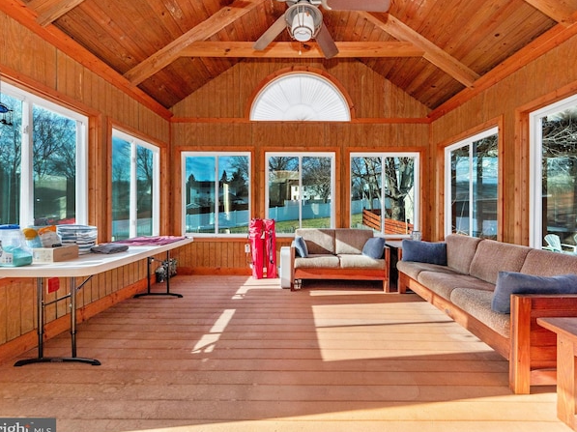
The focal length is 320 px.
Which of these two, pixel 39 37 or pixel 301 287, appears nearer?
pixel 39 37

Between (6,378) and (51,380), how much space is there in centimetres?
34

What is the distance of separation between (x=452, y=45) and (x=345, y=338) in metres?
4.03

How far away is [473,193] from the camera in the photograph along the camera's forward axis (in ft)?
15.9

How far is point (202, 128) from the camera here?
6062 mm

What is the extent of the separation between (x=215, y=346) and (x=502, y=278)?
2406 millimetres

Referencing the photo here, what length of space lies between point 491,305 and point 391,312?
1.42 metres

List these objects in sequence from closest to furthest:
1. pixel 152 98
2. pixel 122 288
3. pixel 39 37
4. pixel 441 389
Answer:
pixel 441 389, pixel 39 37, pixel 122 288, pixel 152 98

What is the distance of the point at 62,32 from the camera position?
318cm

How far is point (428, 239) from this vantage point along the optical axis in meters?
6.06

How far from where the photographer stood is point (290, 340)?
9.95 ft

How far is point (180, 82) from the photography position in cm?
553

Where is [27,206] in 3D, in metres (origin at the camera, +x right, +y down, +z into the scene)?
(-2.45, -0.09, 3.03)

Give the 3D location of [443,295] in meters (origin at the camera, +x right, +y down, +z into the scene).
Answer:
(1.57, 0.80, 3.27)

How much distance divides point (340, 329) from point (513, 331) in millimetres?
1540

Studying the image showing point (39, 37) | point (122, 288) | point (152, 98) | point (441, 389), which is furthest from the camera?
point (152, 98)

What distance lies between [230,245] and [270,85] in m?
3.17

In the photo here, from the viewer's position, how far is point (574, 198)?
3092mm

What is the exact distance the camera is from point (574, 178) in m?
3.10

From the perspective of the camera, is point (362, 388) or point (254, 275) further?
point (254, 275)

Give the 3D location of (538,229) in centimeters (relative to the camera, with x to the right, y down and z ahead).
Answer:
(279, 15, 356)

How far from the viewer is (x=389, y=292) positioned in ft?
15.5

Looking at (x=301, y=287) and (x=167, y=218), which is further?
(x=167, y=218)
